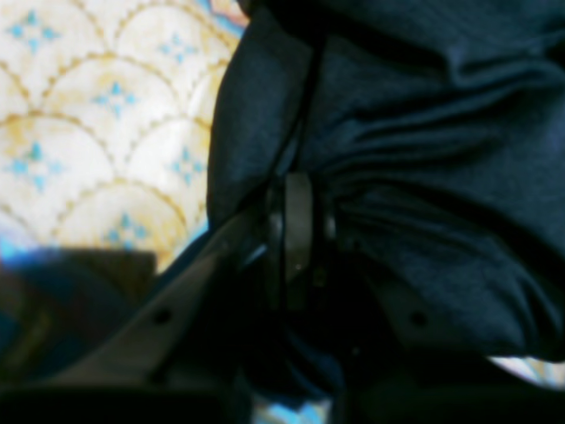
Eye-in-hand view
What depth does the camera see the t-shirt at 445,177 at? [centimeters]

Somewhere near 13.7 cm.

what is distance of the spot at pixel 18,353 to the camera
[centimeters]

Approximately 8.4 cm.

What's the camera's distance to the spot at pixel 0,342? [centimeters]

8.3 cm.

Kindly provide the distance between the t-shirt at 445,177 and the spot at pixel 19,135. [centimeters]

Around 14.8 cm.

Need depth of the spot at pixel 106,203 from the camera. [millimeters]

Depth: 92 mm.

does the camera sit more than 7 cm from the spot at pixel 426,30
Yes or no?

yes

